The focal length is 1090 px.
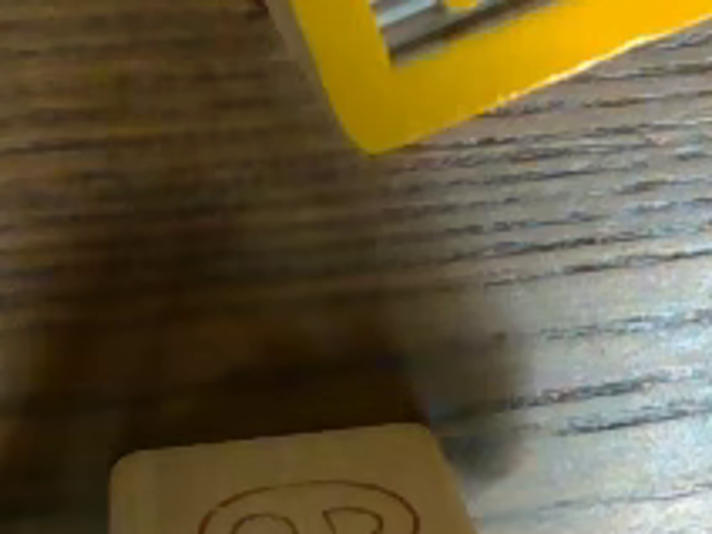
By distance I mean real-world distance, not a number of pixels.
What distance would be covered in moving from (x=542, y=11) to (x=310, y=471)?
5.3 cm

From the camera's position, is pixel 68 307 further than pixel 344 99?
Yes

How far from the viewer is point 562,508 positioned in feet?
0.368

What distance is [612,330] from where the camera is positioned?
104 millimetres

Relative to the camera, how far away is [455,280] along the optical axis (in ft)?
0.321

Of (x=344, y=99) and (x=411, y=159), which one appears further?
(x=411, y=159)

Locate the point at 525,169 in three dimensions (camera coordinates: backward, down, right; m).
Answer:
(-0.095, -0.008, 0.014)

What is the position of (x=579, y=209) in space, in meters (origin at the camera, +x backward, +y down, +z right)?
(-0.097, -0.005, 0.019)

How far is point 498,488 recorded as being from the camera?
110 mm

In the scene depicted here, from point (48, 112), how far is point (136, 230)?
0.040 feet

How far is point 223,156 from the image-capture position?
0.088m

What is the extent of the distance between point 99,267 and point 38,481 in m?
0.023

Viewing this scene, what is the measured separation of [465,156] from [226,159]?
20 millimetres

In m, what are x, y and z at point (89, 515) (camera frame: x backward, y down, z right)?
(-0.101, 0.023, -0.025)

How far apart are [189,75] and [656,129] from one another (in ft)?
0.133

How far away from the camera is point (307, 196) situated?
91 mm

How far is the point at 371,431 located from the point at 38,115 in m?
0.041

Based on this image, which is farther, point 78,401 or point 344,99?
point 78,401

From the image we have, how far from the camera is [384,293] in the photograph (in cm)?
9.7

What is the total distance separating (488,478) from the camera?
109mm

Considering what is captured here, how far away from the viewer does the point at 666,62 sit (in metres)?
0.093
